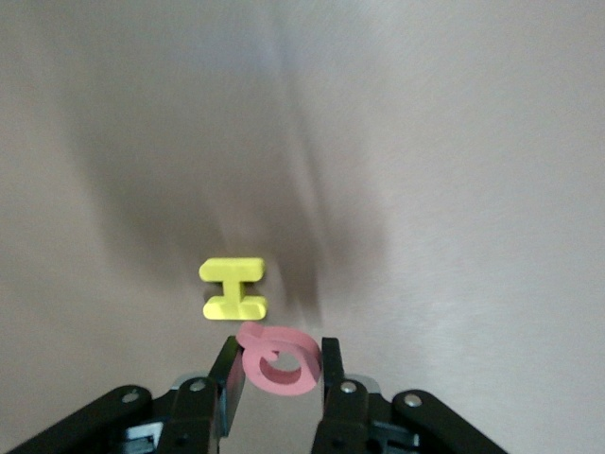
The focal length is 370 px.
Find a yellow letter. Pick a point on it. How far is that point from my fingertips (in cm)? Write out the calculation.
Where the fingertips would meet: pixel (282, 369), depth ≈ 16.4 cm
Yellow letter: pixel (233, 288), depth ≈ 17.5 cm
Ahead = object depth − fingertip depth = 17.5 − 16.4 = 1.1 cm
Right of the fingertips ≈ -2.4 cm
Down from the fingertips ≈ -3.5 cm
Distance = √(ahead² + right² + down²) = √(1.1² + (-2.4)² + (-3.5)²) = 4.4 cm
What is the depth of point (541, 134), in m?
0.157
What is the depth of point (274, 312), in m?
0.185
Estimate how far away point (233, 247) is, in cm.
18.0
